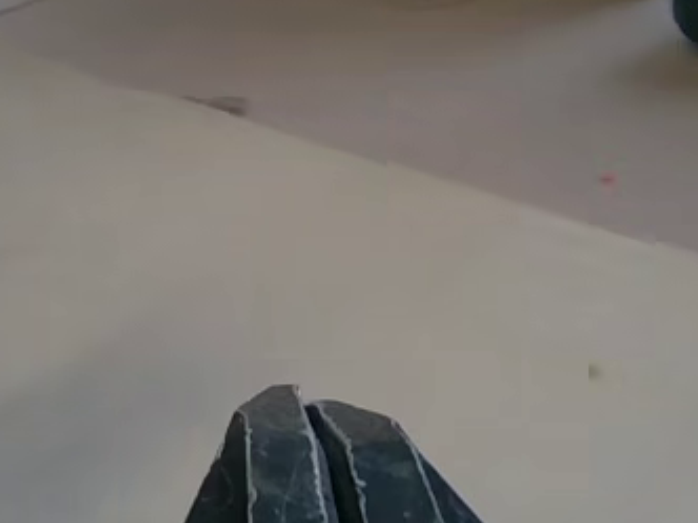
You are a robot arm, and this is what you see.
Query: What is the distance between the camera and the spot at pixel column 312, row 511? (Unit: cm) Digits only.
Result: 6.8
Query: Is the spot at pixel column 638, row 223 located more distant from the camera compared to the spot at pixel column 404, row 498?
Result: yes
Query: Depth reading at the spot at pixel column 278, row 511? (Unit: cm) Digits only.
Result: 6.7
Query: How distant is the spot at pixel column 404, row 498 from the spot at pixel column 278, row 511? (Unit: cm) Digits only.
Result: 1.1
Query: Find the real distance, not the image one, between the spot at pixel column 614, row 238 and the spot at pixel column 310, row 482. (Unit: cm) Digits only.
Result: 18.7
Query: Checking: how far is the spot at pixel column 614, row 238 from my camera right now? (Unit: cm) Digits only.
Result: 24.0
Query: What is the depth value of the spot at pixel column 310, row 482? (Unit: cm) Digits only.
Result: 7.2
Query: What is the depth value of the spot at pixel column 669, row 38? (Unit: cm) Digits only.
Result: 33.2
